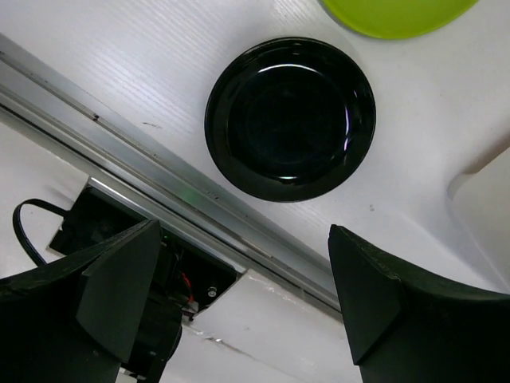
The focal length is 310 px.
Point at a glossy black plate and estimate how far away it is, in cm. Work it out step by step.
Position in the image: (291, 111)
Endpoints: (205, 119), (374, 119)
Apparent size = 374 - 205 = 169 px
Actual size ≈ 14.9 cm
Distance = focal length × actual size / apparent size = 310 × 14.9 / 169 = 27.3 cm
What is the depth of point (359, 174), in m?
0.319
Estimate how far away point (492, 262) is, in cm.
25.1
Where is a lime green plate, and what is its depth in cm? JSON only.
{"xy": [383, 19], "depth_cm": 24.1}
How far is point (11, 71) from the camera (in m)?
0.282
